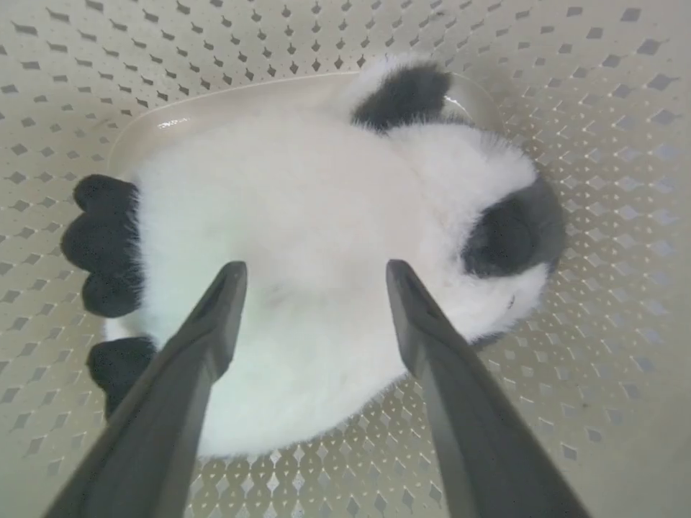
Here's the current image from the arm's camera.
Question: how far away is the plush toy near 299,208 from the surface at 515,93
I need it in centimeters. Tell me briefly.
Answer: Straight line: 14.1 cm.

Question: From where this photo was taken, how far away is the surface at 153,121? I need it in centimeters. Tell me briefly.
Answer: About 20.3 cm from the camera.

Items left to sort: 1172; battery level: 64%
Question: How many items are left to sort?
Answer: There are 1172 items left to sort.

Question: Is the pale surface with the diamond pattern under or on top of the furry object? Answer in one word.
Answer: Under

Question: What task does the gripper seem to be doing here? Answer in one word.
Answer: Grasping

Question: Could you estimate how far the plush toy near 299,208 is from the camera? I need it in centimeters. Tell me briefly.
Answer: 12.5 cm from the camera.

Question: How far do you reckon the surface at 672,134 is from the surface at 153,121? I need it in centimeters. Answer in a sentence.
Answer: They're about 25.1 cm apart.

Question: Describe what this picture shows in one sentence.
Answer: A fluffy white and black stuffed animal lies in a pale container with a pattern of small holes, with two dark gripper fingers reaching over it.

